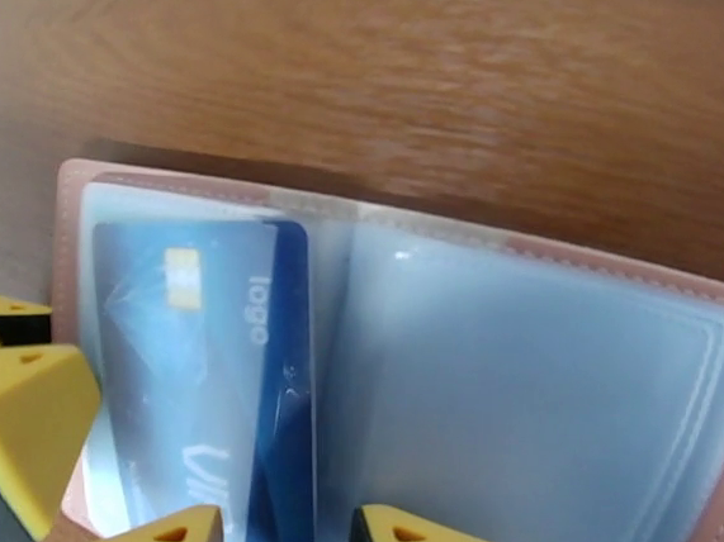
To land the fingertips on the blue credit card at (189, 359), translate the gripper 25 millimetres to the left, 18 millimetres up and 24 millimetres forward.
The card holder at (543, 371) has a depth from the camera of 80 millimetres.
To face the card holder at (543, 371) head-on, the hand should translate 36 millimetres to the right and 30 millimetres up.
